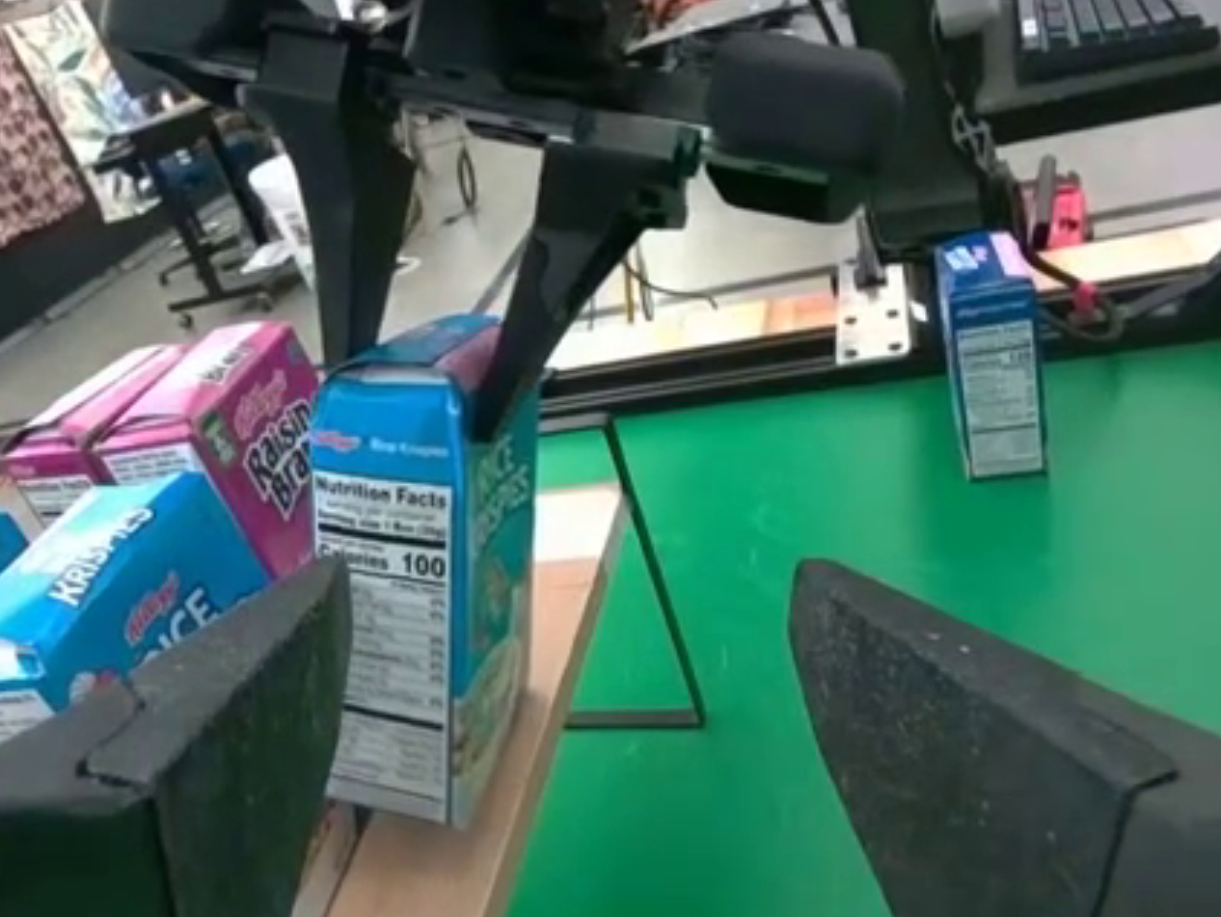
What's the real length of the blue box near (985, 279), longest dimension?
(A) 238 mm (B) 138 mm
B

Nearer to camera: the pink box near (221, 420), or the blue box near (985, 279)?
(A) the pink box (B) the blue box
A

